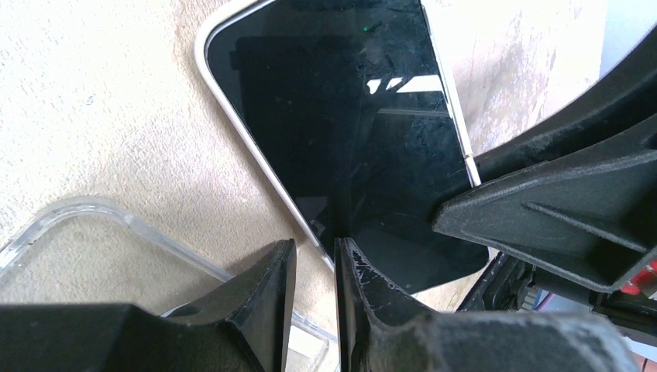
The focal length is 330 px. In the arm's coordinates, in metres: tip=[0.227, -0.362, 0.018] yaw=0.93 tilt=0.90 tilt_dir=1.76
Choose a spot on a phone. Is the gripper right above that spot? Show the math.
Phone: pixel (329, 79)
Where the gripper would land: (315, 245)
Offset right in the image: about -0.008 m (as if seen from straight overhead; perspective puts the point's pixel right of the landing spot)
Offset up in the image: about 0.069 m
Image right, in the arm's axes = (cos(yaw), sin(yaw)) = (cos(0.93), sin(0.93)) = (0.598, 0.802)
Image up, in the arm's axes = (-sin(yaw), cos(yaw)) = (-0.802, 0.598)
Move = offset right * image right + offset up * image up = -0.008 * (0.598, 0.802) + 0.069 * (-0.802, 0.598) = (-0.060, 0.035) m
Goal = tip + move = (0.227, -0.362) + (-0.060, 0.035) = (0.167, -0.327) m
Distance to move = sqrt((-0.060)^2 + 0.035^2) = 0.069 m
Lined up (within 0.02 m)? 0.069 >= 0.02, so no
